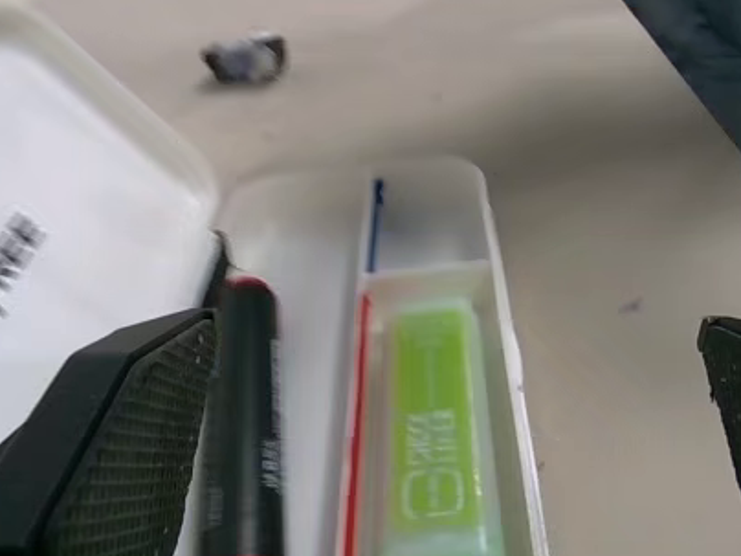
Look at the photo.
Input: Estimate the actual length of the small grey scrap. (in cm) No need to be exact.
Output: 4cm
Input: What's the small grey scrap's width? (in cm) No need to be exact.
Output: 2cm
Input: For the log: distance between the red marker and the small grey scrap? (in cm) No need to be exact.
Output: 26cm
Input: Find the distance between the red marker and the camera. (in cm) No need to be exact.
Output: 15cm
